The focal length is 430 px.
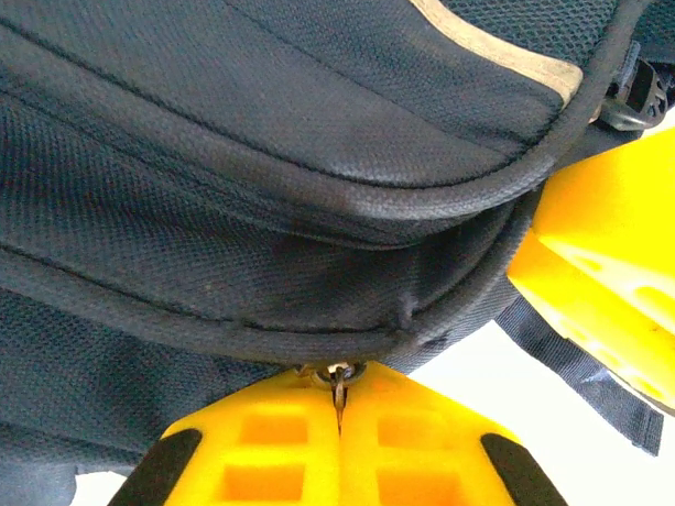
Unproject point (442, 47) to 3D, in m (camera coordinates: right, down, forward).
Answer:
(0.019, -0.036, 0.076)

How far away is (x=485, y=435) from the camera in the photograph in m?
0.064

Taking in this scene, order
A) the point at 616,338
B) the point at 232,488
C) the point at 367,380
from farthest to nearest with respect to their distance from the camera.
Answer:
the point at 616,338
the point at 367,380
the point at 232,488

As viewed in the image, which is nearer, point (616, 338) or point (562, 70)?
point (562, 70)

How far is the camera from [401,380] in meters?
0.081

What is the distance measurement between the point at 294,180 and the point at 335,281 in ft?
0.073

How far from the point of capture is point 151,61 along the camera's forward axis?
62mm

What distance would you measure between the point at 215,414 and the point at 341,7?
0.234ft

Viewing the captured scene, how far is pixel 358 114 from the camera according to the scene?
7.1 cm

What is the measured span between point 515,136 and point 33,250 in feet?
0.264

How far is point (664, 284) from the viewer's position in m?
0.065

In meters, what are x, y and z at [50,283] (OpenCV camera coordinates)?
(-0.043, 0.005, 0.064)

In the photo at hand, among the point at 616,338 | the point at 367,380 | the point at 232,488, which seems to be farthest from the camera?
the point at 616,338

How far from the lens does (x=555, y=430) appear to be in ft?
0.712

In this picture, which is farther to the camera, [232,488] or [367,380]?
[367,380]

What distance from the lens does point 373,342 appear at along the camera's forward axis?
7.8 cm

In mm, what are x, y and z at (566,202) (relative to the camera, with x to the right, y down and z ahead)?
(44, -10, 82)

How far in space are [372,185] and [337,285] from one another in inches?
0.82

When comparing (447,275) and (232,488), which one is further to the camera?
(447,275)

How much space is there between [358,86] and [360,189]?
0.77 inches

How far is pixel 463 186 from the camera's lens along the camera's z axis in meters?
0.072

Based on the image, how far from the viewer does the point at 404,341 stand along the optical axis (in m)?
0.079

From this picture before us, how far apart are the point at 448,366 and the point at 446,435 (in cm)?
14.0
